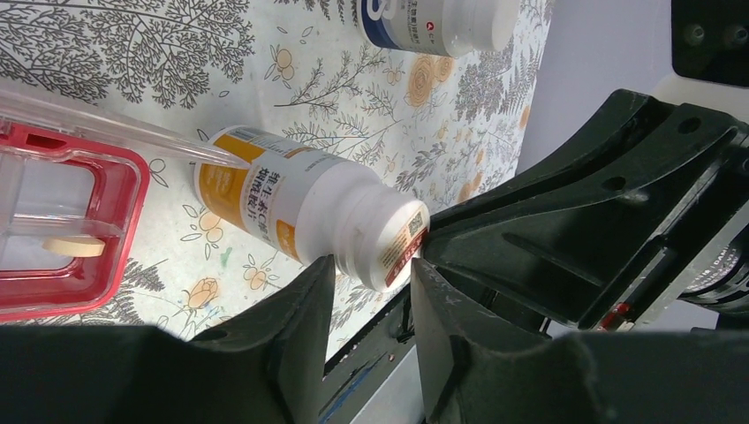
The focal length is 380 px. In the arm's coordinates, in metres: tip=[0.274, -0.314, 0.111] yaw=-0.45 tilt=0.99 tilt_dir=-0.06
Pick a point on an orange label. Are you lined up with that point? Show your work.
Orange label: pixel (284, 230)
Where the gripper would land if lowered vertically: (370, 263)
Gap right in the picture ~ -0.012 m
Gap up in the picture ~ 0.010 m
Picture right, in the arm's axes = (cos(yaw), sin(yaw)) = (cos(-0.45), sin(-0.45)) = (0.900, -0.435)
Picture up, in the arm's axes = (-sin(yaw), cos(yaw)) = (0.435, 0.900)
Move = gap right * picture right + gap up * picture up = -0.012 * (0.900, -0.435) + 0.010 * (0.435, 0.900) = (-0.006, 0.014) m
New position = tip + move = (0.274, -0.314) + (-0.006, 0.014) = (0.268, -0.300) m
Length of the move = sqrt((-0.006)**2 + 0.014**2) = 0.015 m
Lined up (within 0.02 m)? 0.015 < 0.02, so yes
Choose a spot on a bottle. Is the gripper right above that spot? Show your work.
Bottle: pixel (307, 200)
Where the gripper would land if lowered vertically: (370, 263)
Gap right in the picture ~ -0.005 m
Gap up in the picture ~ 0.022 m
Picture right, in the arm's axes = (cos(yaw), sin(yaw)) = (cos(-0.45), sin(-0.45)) = (0.900, -0.435)
Picture up, in the arm's axes = (-sin(yaw), cos(yaw)) = (0.435, 0.900)
Move = gap right * picture right + gap up * picture up = -0.005 * (0.900, -0.435) + 0.022 * (0.435, 0.900) = (0.005, 0.022) m
New position = tip + move = (0.274, -0.314) + (0.005, 0.022) = (0.279, -0.292) m
Length of the move = sqrt(0.005**2 + 0.022**2) = 0.023 m
Lined up (within 0.02 m)? 0.023 >= 0.02, so no
